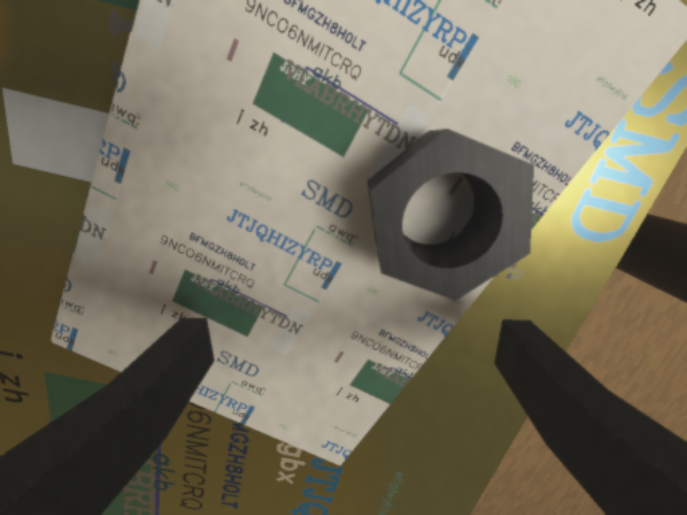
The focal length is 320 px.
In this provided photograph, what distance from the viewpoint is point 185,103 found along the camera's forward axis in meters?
0.09

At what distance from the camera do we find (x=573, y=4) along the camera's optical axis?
0.260ft

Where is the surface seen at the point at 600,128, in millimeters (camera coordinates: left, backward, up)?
(-72, -89, 36)

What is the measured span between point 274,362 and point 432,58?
113 mm

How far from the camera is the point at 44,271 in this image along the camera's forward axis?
0.437 feet

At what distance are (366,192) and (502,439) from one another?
0.14 m

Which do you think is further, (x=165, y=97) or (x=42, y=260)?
(x=42, y=260)

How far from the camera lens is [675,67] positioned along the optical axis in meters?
0.10

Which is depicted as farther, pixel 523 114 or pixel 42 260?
pixel 42 260

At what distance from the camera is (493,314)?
0.435 ft

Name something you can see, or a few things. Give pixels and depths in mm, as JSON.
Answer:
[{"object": "book", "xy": [289, 166], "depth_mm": 96}, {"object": "nut", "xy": [486, 227], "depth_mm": 87}]

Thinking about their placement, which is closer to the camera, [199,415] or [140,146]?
[140,146]

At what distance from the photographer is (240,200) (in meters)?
0.10

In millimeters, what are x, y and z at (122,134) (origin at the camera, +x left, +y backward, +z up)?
(66, -94, 37)

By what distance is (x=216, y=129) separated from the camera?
3.65 inches

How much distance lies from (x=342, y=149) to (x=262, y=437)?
0.15 metres

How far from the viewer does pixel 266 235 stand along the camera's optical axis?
0.10m

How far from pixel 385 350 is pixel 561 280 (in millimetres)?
76
